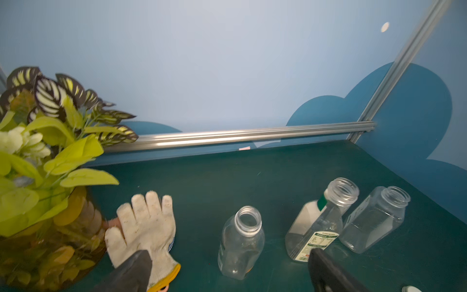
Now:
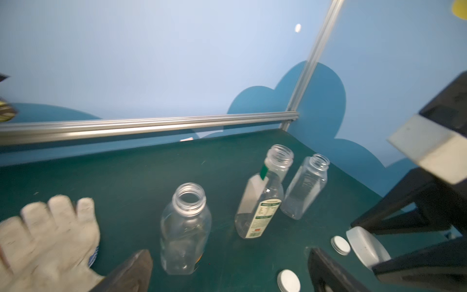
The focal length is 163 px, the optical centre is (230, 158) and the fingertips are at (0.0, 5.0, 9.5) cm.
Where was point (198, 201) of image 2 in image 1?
[255, 226]
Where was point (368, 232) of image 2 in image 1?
out of view
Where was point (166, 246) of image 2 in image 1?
[224, 254]
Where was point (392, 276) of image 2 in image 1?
out of view
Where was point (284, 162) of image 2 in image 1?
[346, 198]
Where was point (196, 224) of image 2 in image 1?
[251, 242]
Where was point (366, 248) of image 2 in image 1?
out of view
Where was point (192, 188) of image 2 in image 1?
[250, 211]
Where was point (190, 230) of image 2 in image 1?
[246, 247]
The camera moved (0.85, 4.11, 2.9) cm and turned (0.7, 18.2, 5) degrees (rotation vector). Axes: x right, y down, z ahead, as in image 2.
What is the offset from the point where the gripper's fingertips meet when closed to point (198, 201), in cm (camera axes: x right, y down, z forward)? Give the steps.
Same point in image 1: (255, 226)
Lens distortion: small, but non-square pixels can throw off triangulation
Depth by eye ~ 20.3 cm
Right of the camera ~ -3.9 cm
Down from the camera ~ 5.0 cm
From the fingertips = (right, down, depth) - fingertips = (-3.9, 5.0, 20.3) - (0.0, 5.0, 9.5) = (-3.9, 0.0, 10.8) cm
If I closed now, would that point be between the fingertips? no
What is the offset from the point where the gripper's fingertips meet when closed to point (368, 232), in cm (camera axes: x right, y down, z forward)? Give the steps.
Same point in image 1: out of view, so can't triangulate
Depth by eye ~ 16.9 cm
Right of the camera ~ 14.4 cm
Down from the camera ~ 7.1 cm
From the fingertips = (right, down, depth) - fingertips = (14.4, 7.1, 16.9) - (0.0, 5.0, 9.5) = (14.4, 2.1, 7.4) cm
If I closed now, would that point be between the fingertips? no
